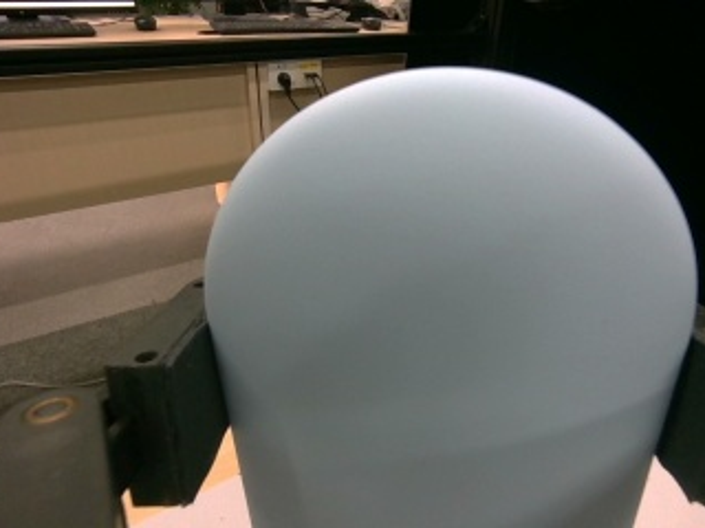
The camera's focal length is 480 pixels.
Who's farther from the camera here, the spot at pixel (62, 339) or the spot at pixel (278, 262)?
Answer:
spot at pixel (62, 339)
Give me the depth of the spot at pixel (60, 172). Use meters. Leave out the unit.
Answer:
1.321
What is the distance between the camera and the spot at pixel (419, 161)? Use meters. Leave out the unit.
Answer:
0.065
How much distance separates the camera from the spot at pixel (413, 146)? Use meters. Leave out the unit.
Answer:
0.065
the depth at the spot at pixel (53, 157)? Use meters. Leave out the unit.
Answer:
1.296
